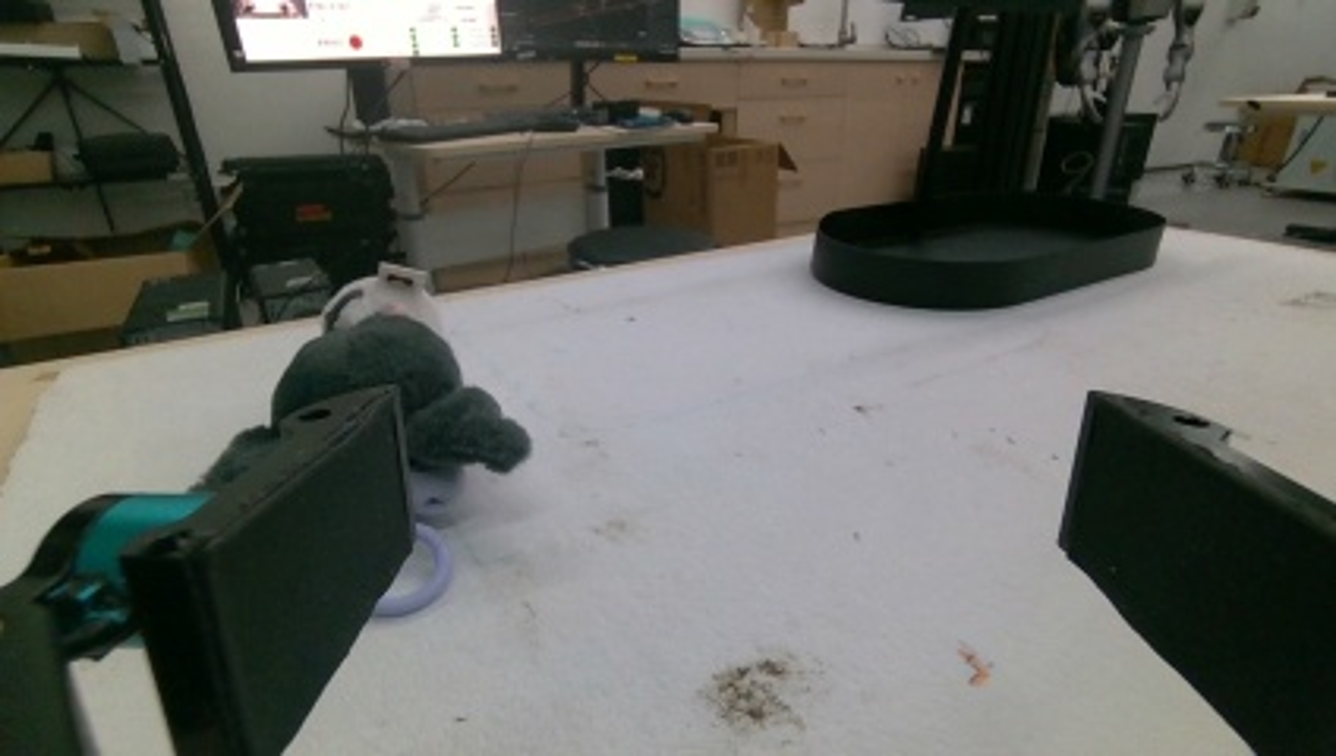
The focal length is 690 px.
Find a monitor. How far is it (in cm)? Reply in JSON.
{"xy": [282, 33], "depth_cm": 138.2}
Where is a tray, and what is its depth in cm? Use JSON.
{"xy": [1019, 263], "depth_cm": 40.1}
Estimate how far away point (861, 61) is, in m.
2.84
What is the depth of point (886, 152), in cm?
309.0
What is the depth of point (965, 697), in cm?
15.9
